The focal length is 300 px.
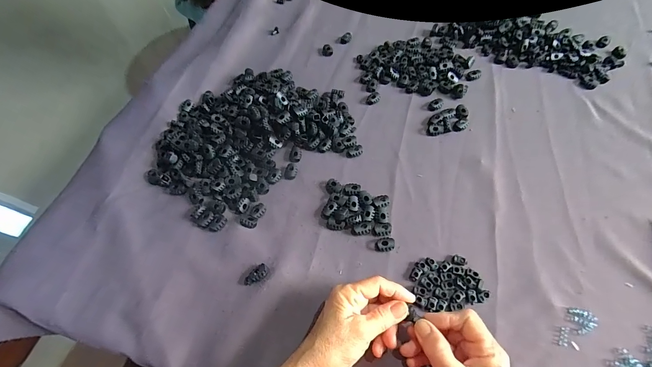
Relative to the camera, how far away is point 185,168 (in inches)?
16.64

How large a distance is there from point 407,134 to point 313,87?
174mm

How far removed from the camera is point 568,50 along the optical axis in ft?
1.658

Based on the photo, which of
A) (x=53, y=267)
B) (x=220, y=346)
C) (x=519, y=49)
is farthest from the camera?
(x=519, y=49)

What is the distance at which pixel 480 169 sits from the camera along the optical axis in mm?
419

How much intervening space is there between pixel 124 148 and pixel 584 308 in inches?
24.34

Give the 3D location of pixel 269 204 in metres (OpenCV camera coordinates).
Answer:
(-0.076, 0.029, 0.408)

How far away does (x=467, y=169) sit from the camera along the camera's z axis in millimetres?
421

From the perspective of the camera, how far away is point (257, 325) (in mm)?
323

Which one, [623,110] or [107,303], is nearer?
[107,303]

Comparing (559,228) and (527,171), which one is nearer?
(559,228)

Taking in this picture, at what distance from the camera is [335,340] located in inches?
10.45

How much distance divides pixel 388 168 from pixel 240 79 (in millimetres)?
294

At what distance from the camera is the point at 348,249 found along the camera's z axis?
372 mm

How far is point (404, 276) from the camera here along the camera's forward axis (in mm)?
355

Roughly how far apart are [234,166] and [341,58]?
28.0 centimetres

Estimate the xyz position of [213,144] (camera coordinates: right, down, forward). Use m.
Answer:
(-0.157, -0.055, 0.425)

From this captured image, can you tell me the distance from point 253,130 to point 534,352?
0.429 metres

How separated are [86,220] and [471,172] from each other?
20.37 inches

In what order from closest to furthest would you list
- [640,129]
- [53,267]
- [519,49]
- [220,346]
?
1. [220,346]
2. [53,267]
3. [640,129]
4. [519,49]

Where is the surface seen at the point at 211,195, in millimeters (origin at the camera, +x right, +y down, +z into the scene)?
(-151, 15, 402)

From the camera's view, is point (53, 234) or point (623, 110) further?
point (623, 110)

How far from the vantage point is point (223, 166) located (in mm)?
419
